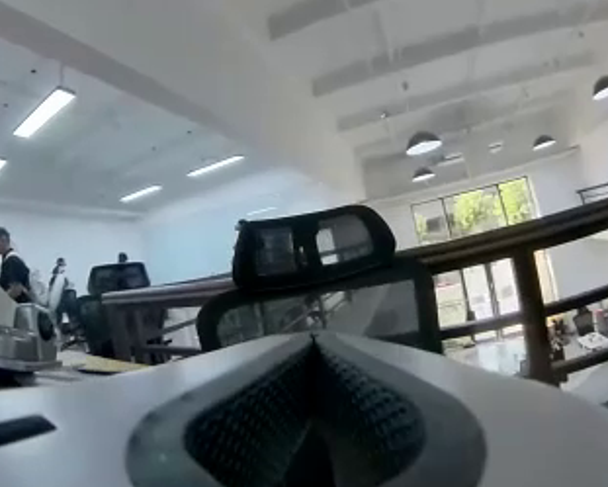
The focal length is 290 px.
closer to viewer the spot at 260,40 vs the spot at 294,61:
spot at 260,40
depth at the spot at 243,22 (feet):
8.8
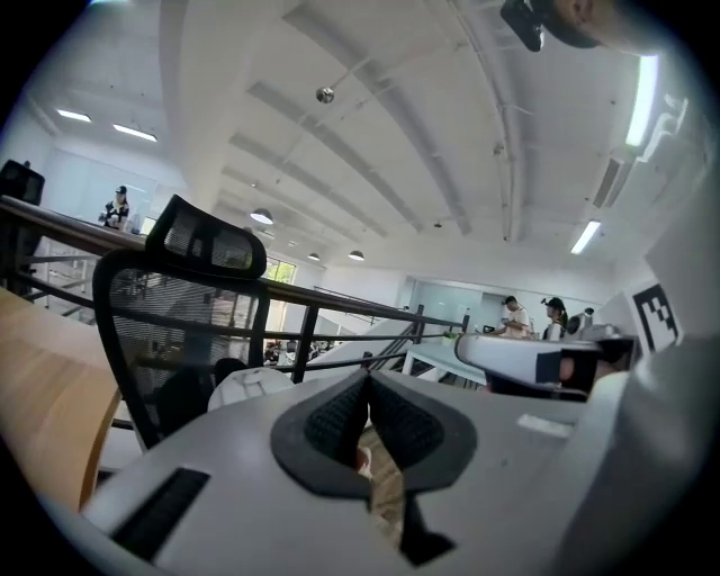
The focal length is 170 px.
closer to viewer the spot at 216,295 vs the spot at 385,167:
spot at 216,295
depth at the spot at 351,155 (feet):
10.2
